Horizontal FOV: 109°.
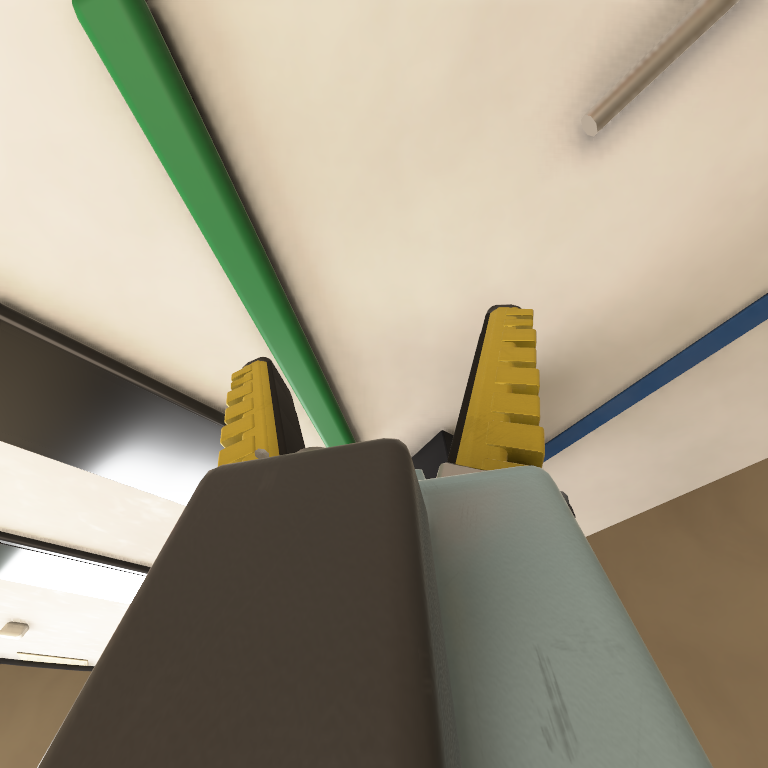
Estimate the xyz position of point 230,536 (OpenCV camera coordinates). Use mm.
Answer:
(-18, 17, 31)

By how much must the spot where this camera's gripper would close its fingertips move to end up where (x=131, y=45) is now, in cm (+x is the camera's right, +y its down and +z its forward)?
(-11.9, -14.9, -1.1)

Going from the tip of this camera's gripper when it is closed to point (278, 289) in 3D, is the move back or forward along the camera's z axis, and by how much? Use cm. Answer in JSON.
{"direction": "forward", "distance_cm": 6.2}

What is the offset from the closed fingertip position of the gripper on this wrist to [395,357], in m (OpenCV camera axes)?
(0.013, -0.010, 0.109)

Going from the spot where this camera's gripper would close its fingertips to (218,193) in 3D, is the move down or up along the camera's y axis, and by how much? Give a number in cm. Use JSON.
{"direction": "up", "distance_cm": 10.1}

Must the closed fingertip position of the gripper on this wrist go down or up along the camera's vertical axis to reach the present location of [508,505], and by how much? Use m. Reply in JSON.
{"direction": "down", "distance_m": 0.035}

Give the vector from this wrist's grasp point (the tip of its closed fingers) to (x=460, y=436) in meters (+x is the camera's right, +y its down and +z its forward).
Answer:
(0.024, 0.029, -0.066)

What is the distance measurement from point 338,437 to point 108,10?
11.50 inches

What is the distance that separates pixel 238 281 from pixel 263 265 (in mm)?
22

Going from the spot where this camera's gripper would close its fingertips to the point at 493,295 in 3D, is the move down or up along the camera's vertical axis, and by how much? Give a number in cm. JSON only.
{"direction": "up", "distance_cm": 5.6}

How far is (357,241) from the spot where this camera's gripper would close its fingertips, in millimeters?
104

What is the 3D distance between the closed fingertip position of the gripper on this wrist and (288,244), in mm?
122

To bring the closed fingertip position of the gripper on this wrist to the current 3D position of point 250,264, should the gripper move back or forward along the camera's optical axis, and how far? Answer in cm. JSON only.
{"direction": "forward", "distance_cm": 4.7}

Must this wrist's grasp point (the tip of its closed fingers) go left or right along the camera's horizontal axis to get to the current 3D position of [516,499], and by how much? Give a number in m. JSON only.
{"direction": "right", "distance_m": 0.026}

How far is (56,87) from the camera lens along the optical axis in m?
0.15

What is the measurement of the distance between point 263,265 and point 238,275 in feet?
0.06

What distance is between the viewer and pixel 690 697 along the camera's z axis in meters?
1.05

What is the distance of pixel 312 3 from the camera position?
134mm

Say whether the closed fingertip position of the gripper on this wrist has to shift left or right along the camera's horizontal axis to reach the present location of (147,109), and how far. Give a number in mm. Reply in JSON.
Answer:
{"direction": "left", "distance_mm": 123}

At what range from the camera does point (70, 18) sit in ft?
0.45
